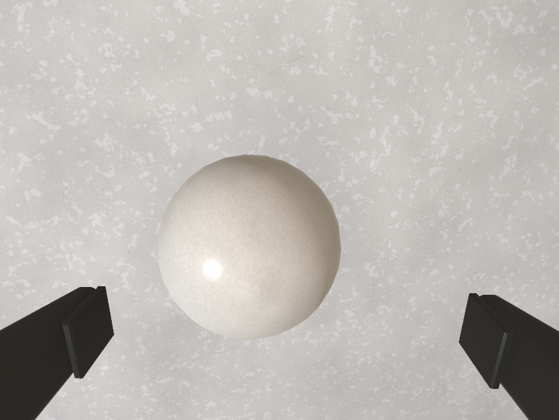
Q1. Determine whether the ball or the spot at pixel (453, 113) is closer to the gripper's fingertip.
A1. Looks like the ball.

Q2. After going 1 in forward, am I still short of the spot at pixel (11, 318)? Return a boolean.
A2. true

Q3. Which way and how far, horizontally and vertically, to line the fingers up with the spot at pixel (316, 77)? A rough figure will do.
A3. Translate 0 in to the right and 3 in up.

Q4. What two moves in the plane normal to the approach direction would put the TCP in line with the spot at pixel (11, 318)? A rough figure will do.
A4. The offset is 5 in to the left and 2 in down.

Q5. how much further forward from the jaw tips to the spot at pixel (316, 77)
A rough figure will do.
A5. 3 in along the approach axis.

